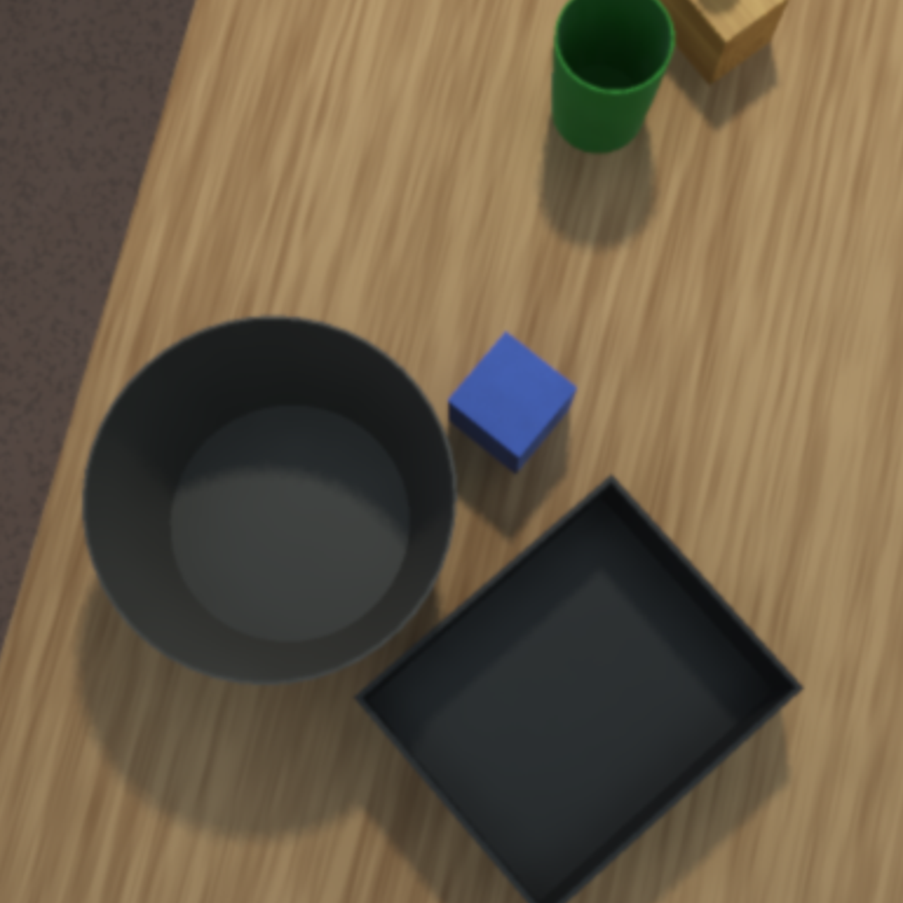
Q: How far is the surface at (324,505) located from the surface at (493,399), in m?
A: 0.09
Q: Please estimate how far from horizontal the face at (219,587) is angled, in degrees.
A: 0
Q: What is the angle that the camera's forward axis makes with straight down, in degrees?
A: 12
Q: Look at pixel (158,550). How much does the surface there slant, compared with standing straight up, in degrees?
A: 22
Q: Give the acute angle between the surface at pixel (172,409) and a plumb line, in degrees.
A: 18
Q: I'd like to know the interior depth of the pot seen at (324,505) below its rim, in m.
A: 0.06
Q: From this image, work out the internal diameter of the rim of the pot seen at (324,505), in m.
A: 0.14
